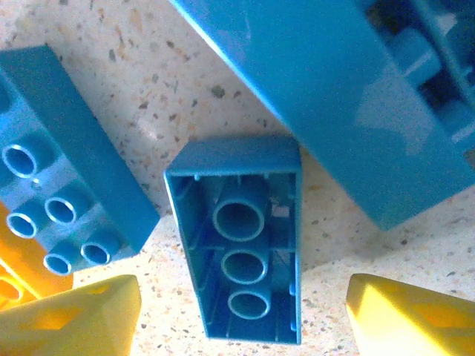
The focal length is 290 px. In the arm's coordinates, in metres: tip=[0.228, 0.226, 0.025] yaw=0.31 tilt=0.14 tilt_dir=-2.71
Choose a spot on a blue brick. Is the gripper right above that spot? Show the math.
Blue brick: pixel (364, 85)
Spot straight below the gripper: (242, 288)
Offset right in the image ≈ 0.021 m
Offset up in the image ≈ 0.066 m
Image right, in the arm's axes = (cos(yaw), sin(yaw)) = (cos(0.31), sin(0.31)) = (0.952, 0.305)
Image up, in the arm's axes = (-sin(yaw), cos(yaw)) = (-0.305, 0.952)
Move = offset right * image right + offset up * image up = 0.021 * (0.952, 0.305) + 0.066 * (-0.305, 0.952) = (0.000, 0.069) m
New position = tip + move = (0.228, 0.226) + (0.000, 0.069) = (0.228, 0.295) m
Length of the move = sqrt(0.000^2 + 0.069^2) = 0.069 m
Lined up (within 0.02 m)? 0.069 >= 0.02, so no
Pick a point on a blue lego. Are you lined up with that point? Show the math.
Blue lego: pixel (234, 188)
Spot straight below the gripper: (242, 288)
Offset right in the image ≈ -0.002 m
Offset up in the image ≈ 0.037 m
Image right, in the arm's axes = (cos(yaw), sin(yaw)) = (cos(0.31), sin(0.31)) = (0.952, 0.305)
Image up, in the arm's axes = (-sin(yaw), cos(yaw)) = (-0.305, 0.952)
Move = offset right * image right + offset up * image up = -0.002 * (0.952, 0.305) + 0.037 * (-0.305, 0.952) = (-0.013, 0.035) m
New position = tip + move = (0.228, 0.226) + (-0.013, 0.035) = (0.215, 0.261) m
Length of the move = sqrt((-0.013)^2 + 0.035^2) = 0.037 m
Lined up (within 0.02 m)? 0.037 >= 0.02, so no
